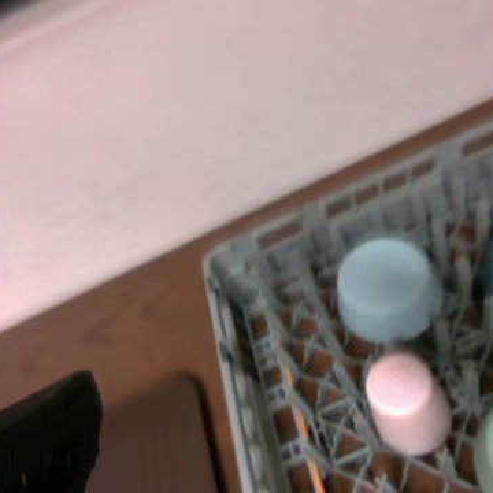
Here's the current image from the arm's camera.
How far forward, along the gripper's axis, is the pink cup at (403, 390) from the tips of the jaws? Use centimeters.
21.8
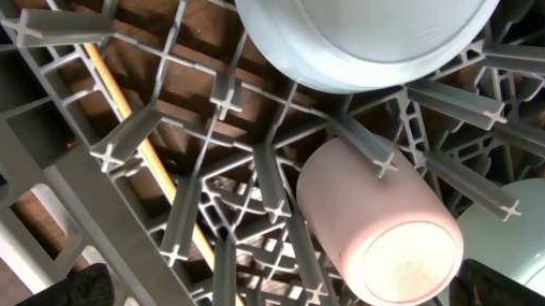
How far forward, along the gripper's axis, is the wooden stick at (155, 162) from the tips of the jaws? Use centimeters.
12.8
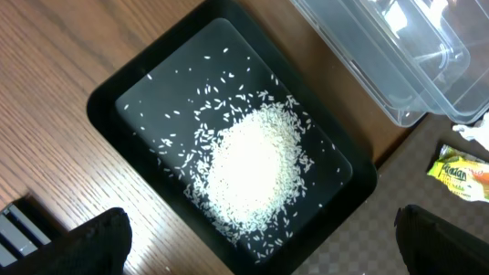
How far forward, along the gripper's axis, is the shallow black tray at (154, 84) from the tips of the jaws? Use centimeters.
23.8
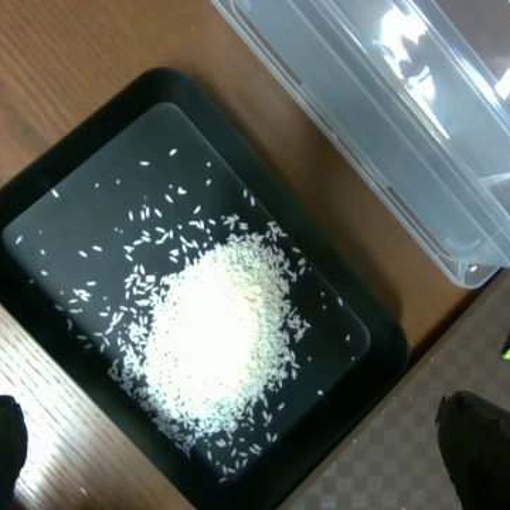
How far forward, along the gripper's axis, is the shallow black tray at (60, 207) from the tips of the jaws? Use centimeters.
23.6
